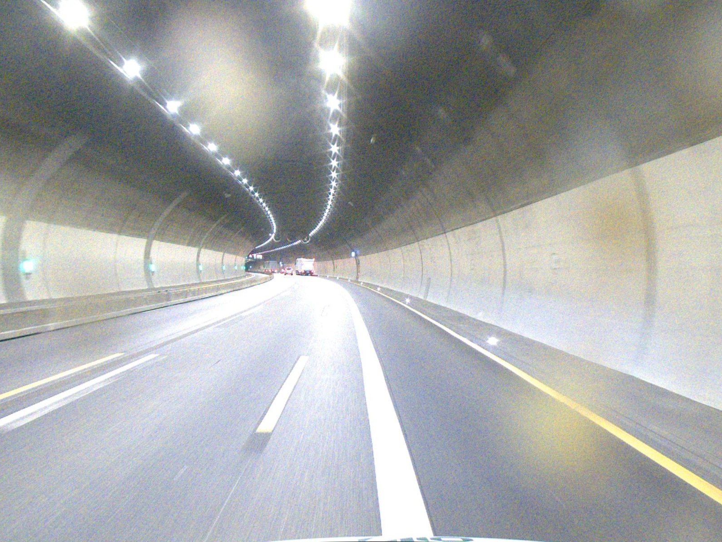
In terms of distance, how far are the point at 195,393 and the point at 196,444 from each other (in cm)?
263

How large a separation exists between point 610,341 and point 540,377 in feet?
6.70

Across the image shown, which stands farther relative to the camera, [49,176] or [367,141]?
[367,141]

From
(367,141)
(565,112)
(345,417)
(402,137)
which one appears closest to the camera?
(345,417)

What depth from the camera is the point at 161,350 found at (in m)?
13.8

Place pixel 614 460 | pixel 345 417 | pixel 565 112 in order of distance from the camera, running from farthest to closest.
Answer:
pixel 565 112
pixel 345 417
pixel 614 460

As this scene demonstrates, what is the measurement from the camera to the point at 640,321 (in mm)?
11010

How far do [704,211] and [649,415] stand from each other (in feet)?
9.14

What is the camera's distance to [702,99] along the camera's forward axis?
824cm

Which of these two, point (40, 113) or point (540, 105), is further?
point (40, 113)

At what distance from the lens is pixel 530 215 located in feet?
56.1

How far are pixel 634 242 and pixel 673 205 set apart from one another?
1.58 m

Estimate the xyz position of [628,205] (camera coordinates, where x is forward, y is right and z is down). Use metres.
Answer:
(11.35, 4.21, -0.98)

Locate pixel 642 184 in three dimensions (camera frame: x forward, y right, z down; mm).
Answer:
(10594, 4130, -1217)

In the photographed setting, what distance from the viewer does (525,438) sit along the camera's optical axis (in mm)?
6916

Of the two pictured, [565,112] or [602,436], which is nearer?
[602,436]

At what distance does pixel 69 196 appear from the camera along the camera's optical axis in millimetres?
30679

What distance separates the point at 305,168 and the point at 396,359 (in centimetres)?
3703

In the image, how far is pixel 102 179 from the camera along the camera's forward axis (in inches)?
1283

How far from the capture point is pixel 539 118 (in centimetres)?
1339

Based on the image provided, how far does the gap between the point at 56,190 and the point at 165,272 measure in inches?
914

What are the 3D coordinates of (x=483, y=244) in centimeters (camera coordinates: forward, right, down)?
(2358, 399, -81)

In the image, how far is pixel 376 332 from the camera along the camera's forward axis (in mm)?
18585
